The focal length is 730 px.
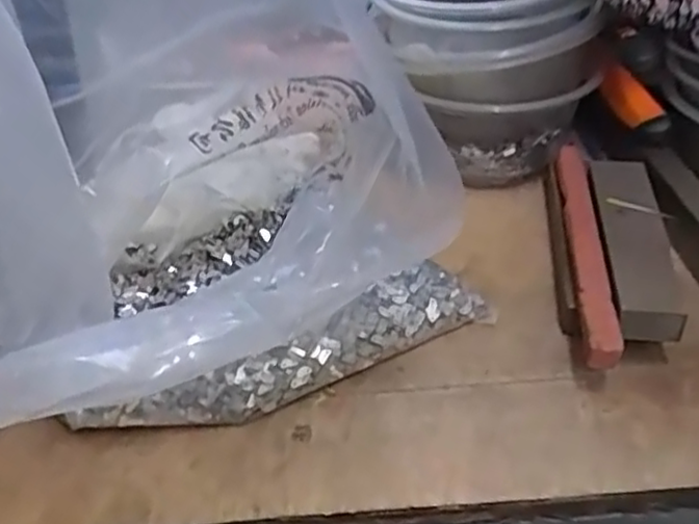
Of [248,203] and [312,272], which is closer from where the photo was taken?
[312,272]

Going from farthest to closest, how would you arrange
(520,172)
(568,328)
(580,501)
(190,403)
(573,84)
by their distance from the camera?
(520,172) > (573,84) > (568,328) > (190,403) > (580,501)

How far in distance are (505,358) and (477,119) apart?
0.401ft

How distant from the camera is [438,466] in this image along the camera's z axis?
0.26 meters

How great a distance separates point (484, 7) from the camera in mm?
305

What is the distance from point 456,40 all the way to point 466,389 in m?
0.15

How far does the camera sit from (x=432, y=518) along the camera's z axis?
0.25m

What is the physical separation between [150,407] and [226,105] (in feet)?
0.62

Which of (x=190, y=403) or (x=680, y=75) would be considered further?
(x=680, y=75)

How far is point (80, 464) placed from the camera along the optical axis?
0.27 meters

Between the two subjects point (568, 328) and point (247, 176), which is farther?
point (247, 176)

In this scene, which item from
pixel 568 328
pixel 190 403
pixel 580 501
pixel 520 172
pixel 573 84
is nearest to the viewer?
pixel 580 501

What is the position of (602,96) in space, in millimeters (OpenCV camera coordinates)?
(127, -83, 368)

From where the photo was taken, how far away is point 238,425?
0.908 feet

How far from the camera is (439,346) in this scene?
0.30 meters

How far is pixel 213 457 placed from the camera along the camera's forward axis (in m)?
0.27

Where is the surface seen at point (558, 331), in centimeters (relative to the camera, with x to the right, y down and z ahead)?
(8.6, 2.9, 30.5)

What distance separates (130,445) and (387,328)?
0.11 metres

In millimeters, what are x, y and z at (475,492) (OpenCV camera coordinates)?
(43, 78, 249)

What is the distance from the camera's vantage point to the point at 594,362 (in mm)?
267

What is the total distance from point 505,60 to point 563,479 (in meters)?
0.18

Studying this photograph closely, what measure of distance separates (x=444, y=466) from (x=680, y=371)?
10.2cm

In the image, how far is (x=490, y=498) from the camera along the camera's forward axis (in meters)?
0.25
